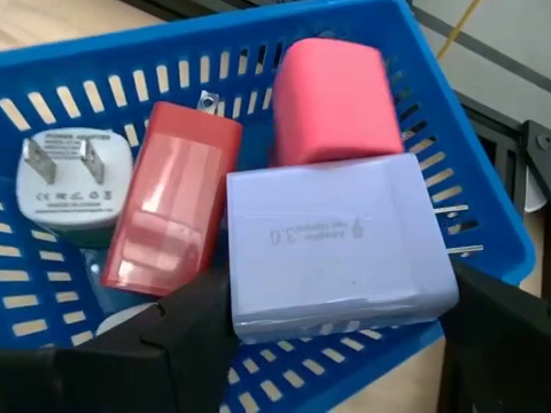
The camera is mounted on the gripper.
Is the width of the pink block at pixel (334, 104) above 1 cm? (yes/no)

yes

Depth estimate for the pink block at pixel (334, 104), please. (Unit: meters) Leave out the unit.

0.101

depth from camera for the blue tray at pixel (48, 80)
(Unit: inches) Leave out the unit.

3.6

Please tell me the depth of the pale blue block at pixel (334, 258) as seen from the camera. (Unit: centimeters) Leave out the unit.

8.6

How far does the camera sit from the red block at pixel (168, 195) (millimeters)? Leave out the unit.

98

